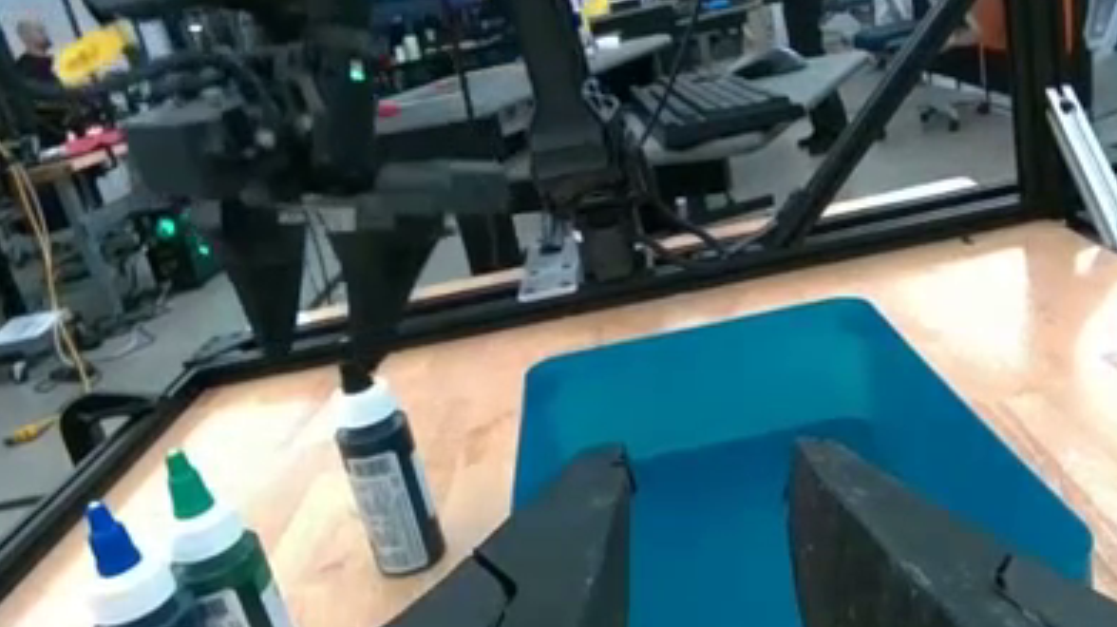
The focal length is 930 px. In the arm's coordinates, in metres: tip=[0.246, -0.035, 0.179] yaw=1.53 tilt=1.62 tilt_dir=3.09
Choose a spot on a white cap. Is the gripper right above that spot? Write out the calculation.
White cap: at (129, 594)
Where the gripper would land: below the image
Error right in the image ≈ -0.197 m
Error up in the image ≈ 0.167 m
Image right, in the arm's axes = (cos(yaw), sin(yaw)) = (cos(1.53), sin(1.53)) = (0.041, 0.999)
Image up, in the arm's axes = (-sin(yaw), cos(yaw)) = (-0.999, 0.041)
Move = error right * image right + error up * image up = -0.197 * (0.041, 0.999) + 0.167 * (-0.999, 0.041) = (-0.175, -0.190) m
New position = tip + move = (0.246, -0.035) + (-0.175, -0.190) = (0.071, -0.225) m
Distance to move = sqrt((-0.175)^2 + (-0.190)^2) = 0.258 m
Lined up (within 0.02 m)? 0.258 >= 0.02, so no
